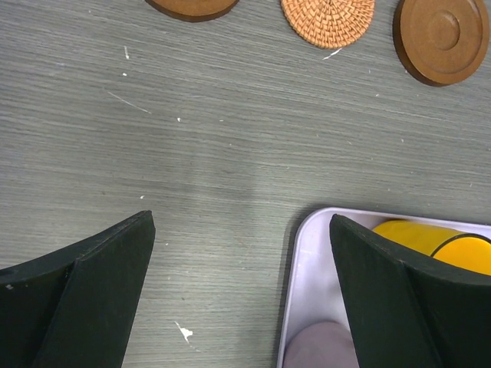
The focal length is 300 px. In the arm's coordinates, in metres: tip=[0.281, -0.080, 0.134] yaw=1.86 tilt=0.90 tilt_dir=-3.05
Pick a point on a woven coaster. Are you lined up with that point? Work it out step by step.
Woven coaster: at (327, 23)
Going straight down, the gripper lands at: (209, 203)
Error right in the picture ≈ 0.105 m
Error up in the picture ≈ 0.168 m
Picture right, in the arm's axes = (cos(yaw), sin(yaw)) = (cos(1.86), sin(1.86)) = (-0.285, 0.958)
Picture up, in the arm's axes = (-sin(yaw), cos(yaw)) = (-0.958, -0.285)
Move = error right × picture right + error up × picture up = 0.105 × (-0.285, 0.958) + 0.168 × (-0.958, -0.285) = (-0.191, 0.053) m
Goal = tip + move = (0.281, -0.080) + (-0.191, 0.053) = (0.090, -0.027) m
Distance to move = √((-0.191)² + 0.053²) = 0.198 m
Lined up (within 0.02 m)? 0.198 ≥ 0.02, so no
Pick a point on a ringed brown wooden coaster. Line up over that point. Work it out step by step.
Ringed brown wooden coaster: at (440, 34)
Going straight down, the gripper lands at: (209, 203)
Error right in the picture ≈ 0.232 m
Error up in the picture ≈ 0.173 m
Picture right, in the arm's axes = (cos(yaw), sin(yaw)) = (cos(1.86), sin(1.86)) = (-0.285, 0.958)
Picture up, in the arm's axes = (-sin(yaw), cos(yaw)) = (-0.958, -0.285)
Move = error right × picture right + error up × picture up = 0.232 × (-0.285, 0.958) + 0.173 × (-0.958, -0.285) = (-0.232, 0.173) m
Goal = tip + move = (0.281, -0.080) + (-0.232, 0.173) = (0.049, 0.093) m
Distance to move = √((-0.232)² + 0.173²) = 0.289 m
Lined up to begin with (within 0.02 m)? 0.289 ≥ 0.02, so no
